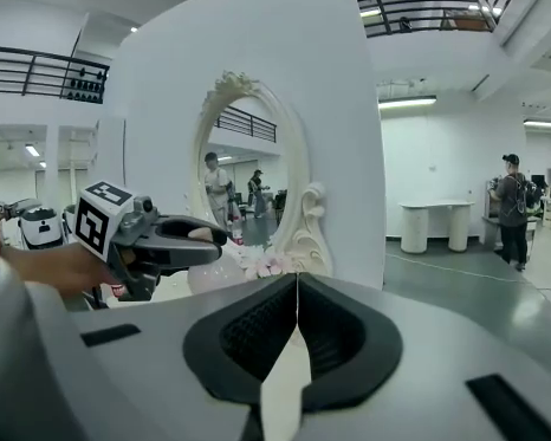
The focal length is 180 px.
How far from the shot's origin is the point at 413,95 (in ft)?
6.054

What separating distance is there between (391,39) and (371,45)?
0.254 metres

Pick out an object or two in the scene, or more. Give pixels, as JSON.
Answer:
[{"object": "ornate white oval mirror", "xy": [257, 175]}]

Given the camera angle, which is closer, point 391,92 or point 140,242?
point 140,242

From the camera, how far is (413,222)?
7.062ft

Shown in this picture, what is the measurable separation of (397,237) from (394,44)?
2.866 metres

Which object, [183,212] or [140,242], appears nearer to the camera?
[140,242]

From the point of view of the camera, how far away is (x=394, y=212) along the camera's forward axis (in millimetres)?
2618

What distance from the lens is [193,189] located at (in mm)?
719

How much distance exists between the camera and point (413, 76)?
4.085 ft

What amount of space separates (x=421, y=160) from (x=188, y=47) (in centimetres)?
317.8

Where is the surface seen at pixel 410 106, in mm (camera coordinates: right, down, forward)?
(2153, -1754, 1990)

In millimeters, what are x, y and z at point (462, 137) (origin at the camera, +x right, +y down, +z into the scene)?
(2863, -1148, 1663)

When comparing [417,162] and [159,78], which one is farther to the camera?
[417,162]

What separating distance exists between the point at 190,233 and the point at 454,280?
2.477 meters

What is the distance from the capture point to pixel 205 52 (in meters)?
0.582

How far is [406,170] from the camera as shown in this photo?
2.340 metres

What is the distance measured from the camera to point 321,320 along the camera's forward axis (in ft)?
0.304
